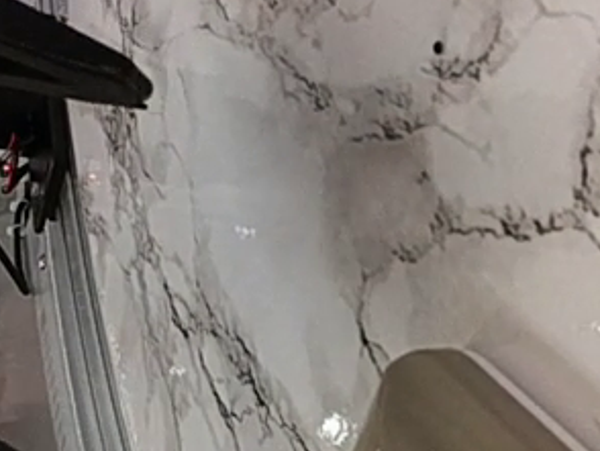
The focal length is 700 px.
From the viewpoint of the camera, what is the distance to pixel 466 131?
0.415ft

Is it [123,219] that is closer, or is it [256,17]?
[256,17]

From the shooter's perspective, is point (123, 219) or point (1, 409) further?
point (1, 409)

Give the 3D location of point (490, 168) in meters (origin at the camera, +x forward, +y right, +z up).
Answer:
(0.121, 0.034, 0.010)

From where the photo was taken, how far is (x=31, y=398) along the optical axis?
18.72 inches

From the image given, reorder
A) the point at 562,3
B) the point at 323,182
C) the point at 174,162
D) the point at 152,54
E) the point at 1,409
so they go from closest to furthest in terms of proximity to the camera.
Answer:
the point at 562,3
the point at 323,182
the point at 174,162
the point at 152,54
the point at 1,409

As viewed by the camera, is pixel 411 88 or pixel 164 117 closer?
pixel 411 88

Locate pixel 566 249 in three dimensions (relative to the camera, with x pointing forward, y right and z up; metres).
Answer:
(0.105, 0.042, -0.004)

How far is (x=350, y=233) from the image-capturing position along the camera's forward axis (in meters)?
0.155

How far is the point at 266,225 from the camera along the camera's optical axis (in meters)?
0.189

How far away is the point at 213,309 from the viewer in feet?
0.705

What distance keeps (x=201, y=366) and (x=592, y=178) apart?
150mm

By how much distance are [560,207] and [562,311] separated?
17 millimetres

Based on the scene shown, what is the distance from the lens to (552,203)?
4.25 inches

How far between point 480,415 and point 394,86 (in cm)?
7.5

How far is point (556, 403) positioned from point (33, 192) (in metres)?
0.415

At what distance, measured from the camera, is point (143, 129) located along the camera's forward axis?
289mm

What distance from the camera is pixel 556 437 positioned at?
9.3cm

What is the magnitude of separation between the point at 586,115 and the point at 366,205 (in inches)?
2.31

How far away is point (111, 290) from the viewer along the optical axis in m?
0.310

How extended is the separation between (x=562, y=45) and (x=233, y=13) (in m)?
0.137

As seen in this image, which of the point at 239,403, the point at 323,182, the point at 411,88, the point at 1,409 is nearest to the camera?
the point at 411,88

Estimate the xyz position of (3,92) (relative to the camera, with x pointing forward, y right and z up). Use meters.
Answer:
(0.449, -0.204, 0.091)
